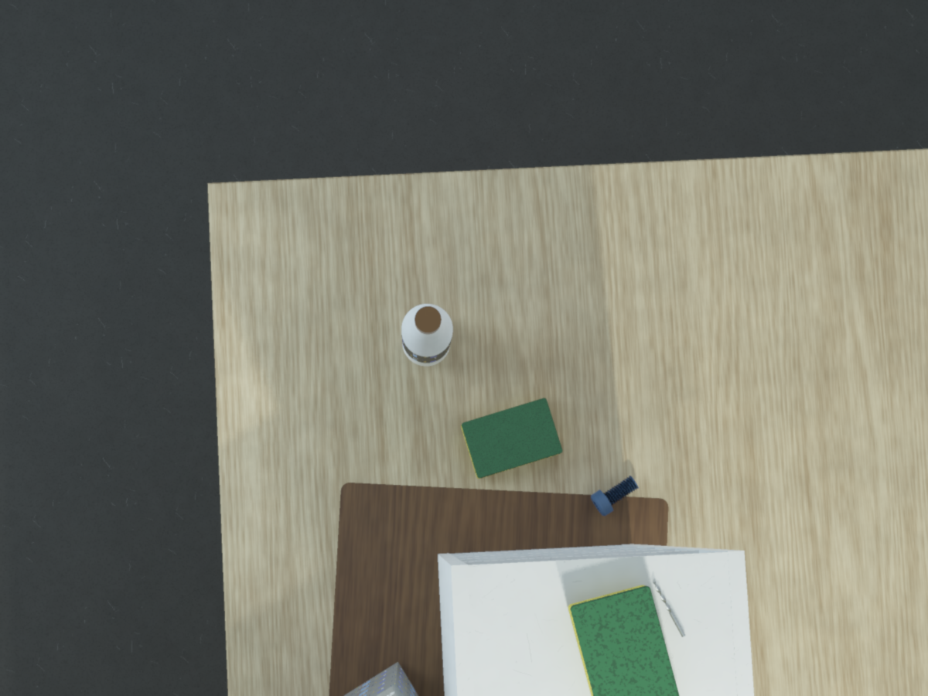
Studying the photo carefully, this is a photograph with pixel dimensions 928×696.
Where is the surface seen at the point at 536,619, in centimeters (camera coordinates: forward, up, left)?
(137.9, -22.1, -5.9)

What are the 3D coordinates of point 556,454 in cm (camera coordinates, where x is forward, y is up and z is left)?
(208.0, -13.1, -11.4)

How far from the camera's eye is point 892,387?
212.9 centimetres

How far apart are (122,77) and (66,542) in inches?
33.41

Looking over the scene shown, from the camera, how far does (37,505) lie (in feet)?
9.870

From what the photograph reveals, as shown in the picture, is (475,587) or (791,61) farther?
(791,61)

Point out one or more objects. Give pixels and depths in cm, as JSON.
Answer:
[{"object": "bolt", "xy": [613, 495], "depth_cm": 207.9}, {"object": "bottle", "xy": [426, 334], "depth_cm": 190.7}]

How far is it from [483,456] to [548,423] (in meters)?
0.090

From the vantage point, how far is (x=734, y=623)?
4.536 feet

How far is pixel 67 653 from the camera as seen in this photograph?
9.784 ft

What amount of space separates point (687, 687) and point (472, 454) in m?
0.735

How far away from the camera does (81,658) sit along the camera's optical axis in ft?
9.784

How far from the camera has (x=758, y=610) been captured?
6.868 feet

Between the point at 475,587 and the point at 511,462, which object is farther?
the point at 511,462

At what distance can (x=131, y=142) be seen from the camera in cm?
308.4

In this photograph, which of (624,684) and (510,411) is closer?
(624,684)

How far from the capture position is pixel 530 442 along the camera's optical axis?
2080 millimetres

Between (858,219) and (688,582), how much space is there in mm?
901
